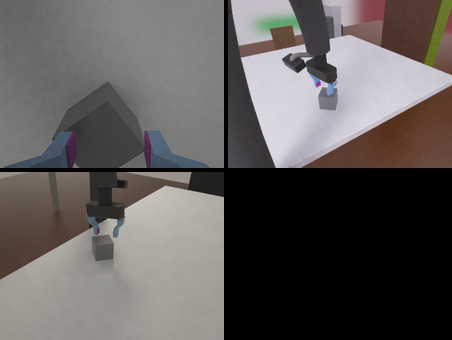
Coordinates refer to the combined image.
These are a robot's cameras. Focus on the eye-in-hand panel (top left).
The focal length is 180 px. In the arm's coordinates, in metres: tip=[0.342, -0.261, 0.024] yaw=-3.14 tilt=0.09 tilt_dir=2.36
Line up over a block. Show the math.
Block: at (103, 131)
Where the gripper would land: (110, 133)
Offset right in the picture ~ -0.006 m
Offset up in the picture ~ 0.002 m
Picture right, in the arm's axes = (cos(yaw), sin(yaw)) = (cos(-3.14), sin(-3.14)) = (-1.000, -0.002)
Picture up, in the arm's axes = (-sin(yaw), cos(yaw)) = (0.002, -1.000)
Move = offset right * picture right + offset up * picture up = -0.006 * (-1.000, -0.002) + 0.002 * (0.002, -1.000) = (0.006, -0.002) m
Goal = tip + move = (0.342, -0.261) + (0.006, -0.002) = (0.348, -0.263) m
Length of the move = sqrt(0.006**2 + (-0.002)**2) = 0.006 m
Lined up before moving (within 0.02 m)? 0.006 < 0.02, so yes
